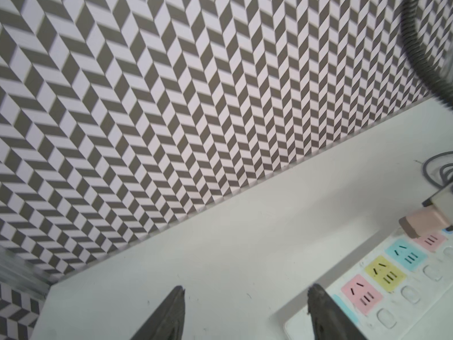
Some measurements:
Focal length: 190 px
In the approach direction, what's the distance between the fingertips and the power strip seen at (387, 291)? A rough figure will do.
4 in
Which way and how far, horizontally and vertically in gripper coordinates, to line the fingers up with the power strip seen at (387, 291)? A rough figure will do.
Right by 8 in / down by 6 in
